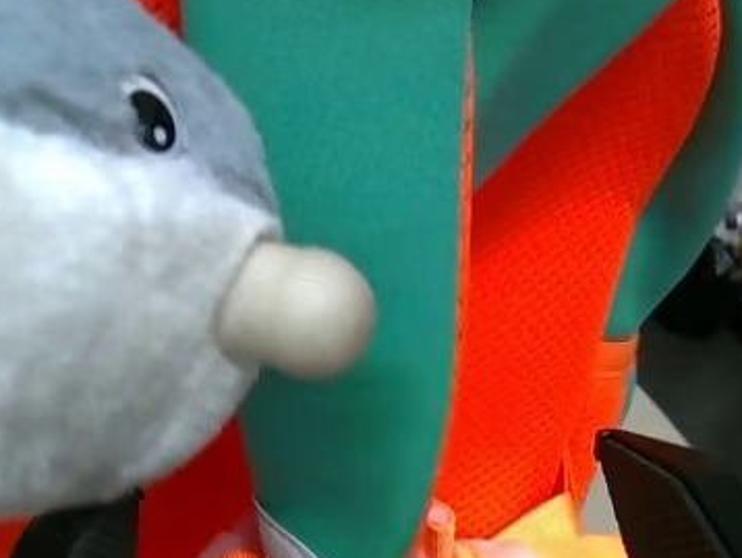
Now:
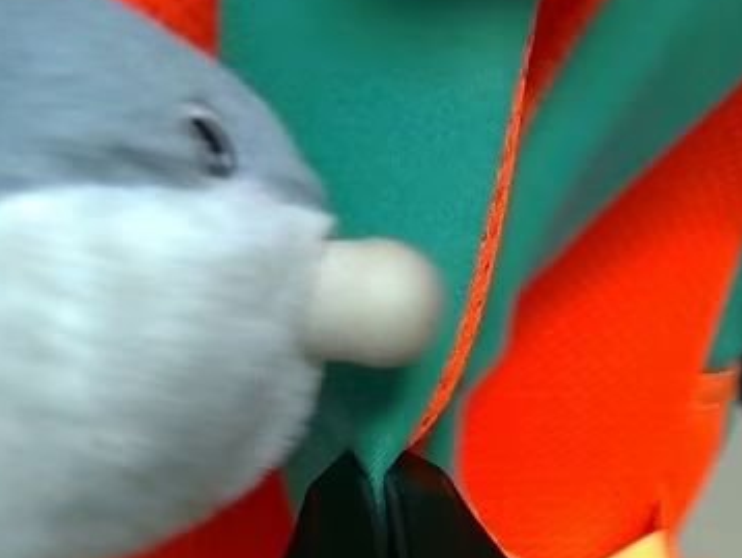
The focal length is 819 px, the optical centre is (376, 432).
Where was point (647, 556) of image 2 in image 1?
[555, 516]
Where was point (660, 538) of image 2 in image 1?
[566, 500]
